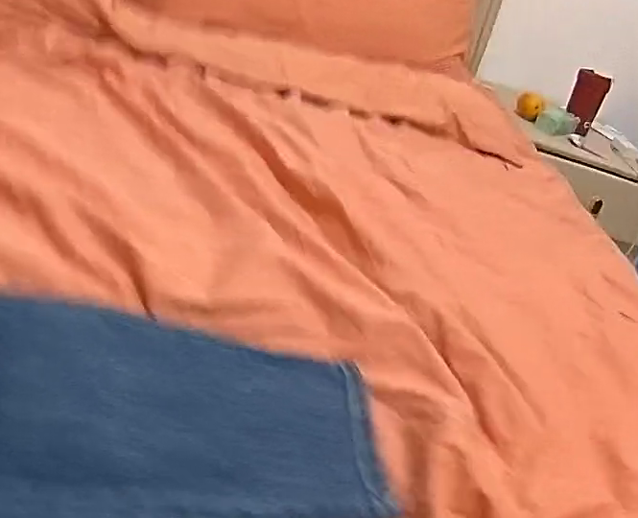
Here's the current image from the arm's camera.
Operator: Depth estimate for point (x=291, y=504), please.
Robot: ~42.7 centimeters.
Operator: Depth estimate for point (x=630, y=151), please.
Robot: ~170.1 centimeters.
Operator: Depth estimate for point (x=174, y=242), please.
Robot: ~62.5 centimeters.
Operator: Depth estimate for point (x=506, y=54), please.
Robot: ~166.7 centimeters.
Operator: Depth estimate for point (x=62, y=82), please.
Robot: ~87.3 centimeters.
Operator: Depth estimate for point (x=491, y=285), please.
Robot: ~69.8 centimeters.
